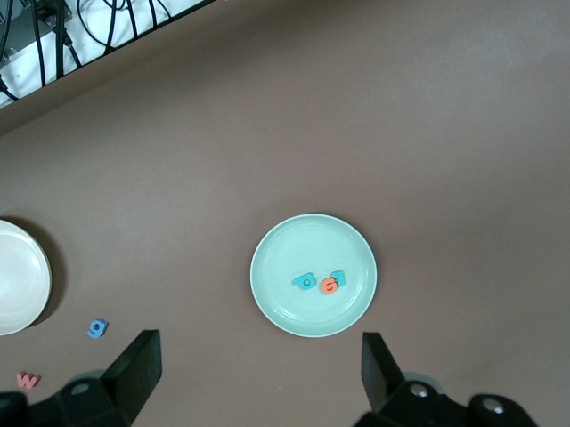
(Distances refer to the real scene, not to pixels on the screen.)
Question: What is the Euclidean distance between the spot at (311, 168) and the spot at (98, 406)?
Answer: 484 mm.

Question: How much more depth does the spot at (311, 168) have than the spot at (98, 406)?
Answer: 457 mm.

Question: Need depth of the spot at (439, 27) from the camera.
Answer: 530 mm.

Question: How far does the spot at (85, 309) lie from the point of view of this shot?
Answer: 592 mm.

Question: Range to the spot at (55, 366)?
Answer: 603 mm.

